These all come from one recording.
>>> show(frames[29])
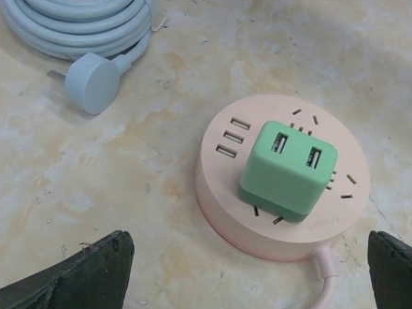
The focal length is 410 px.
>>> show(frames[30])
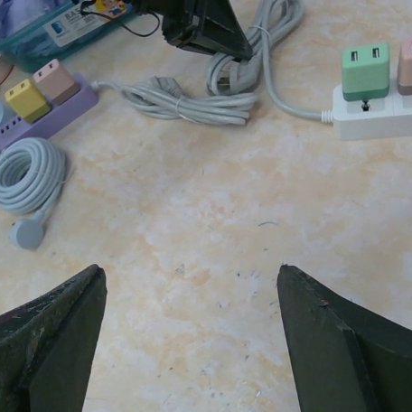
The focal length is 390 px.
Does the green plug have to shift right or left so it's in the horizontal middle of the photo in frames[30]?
left
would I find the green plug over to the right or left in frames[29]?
right
